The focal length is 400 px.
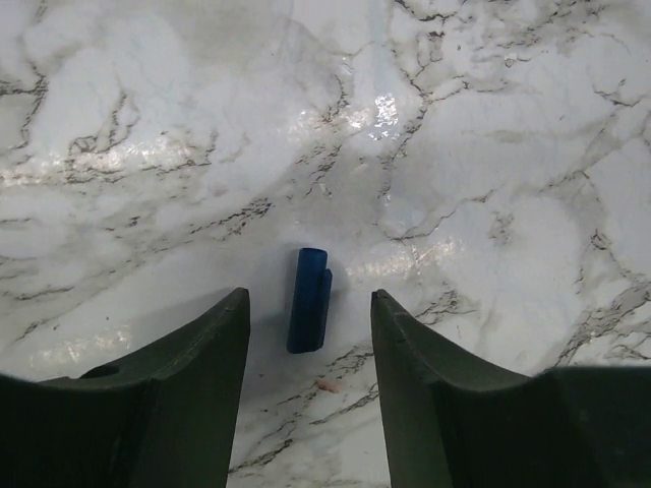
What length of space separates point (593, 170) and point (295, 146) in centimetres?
15.0

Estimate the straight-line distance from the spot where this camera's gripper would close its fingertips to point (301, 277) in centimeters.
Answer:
1.1

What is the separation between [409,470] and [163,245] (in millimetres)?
111

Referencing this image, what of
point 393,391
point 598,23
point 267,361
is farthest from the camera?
point 598,23

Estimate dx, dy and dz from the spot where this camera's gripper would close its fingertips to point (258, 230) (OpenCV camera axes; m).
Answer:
(-0.020, -0.026, 0.004)

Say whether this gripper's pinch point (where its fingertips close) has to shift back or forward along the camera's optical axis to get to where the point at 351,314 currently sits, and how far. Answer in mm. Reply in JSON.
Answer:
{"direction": "forward", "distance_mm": 20}

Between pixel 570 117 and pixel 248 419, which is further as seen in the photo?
pixel 570 117

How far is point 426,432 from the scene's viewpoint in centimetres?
6.2

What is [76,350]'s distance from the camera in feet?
0.464

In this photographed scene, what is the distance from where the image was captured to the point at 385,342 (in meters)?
0.110

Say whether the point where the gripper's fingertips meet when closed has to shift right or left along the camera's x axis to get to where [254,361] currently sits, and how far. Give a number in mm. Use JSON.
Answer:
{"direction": "left", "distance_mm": 23}

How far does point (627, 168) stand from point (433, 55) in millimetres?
121

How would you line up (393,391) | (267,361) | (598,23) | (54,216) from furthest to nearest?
(598,23), (267,361), (54,216), (393,391)

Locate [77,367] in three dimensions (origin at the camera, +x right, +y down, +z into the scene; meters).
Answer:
(-0.090, 0.043, 0.142)

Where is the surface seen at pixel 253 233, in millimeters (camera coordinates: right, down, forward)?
(-29, -6, 153)

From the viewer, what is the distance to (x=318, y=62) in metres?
0.151

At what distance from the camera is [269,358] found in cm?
16.2

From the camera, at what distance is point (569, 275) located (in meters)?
0.200

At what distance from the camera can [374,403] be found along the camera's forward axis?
0.178 metres

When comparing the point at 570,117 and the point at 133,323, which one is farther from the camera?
the point at 570,117

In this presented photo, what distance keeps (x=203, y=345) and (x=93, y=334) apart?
0.077m

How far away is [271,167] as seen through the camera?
0.152m

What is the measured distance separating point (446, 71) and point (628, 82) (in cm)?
10.2

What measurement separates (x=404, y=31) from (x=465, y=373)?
14.0 cm

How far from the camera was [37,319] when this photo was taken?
137 millimetres

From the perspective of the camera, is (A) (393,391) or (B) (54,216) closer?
(A) (393,391)

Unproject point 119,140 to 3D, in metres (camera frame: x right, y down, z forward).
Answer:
(-0.072, -0.037, 0.136)
